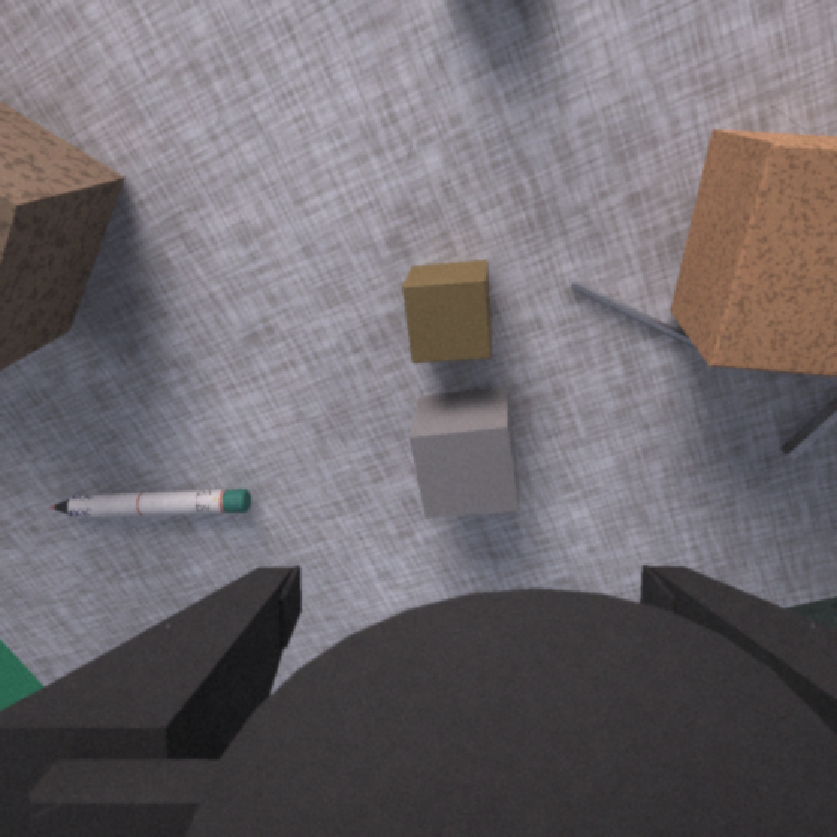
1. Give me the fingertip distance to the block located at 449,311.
Around 10.2 cm to the block located at 449,311.
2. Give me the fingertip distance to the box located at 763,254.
Around 11.5 cm to the box located at 763,254.
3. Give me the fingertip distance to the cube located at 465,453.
Around 9.3 cm to the cube located at 465,453.
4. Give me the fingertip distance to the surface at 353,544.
Around 16.4 cm to the surface at 353,544.
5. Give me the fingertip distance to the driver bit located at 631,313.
Around 13.4 cm to the driver bit located at 631,313.
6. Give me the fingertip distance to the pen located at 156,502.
Around 19.3 cm to the pen located at 156,502.
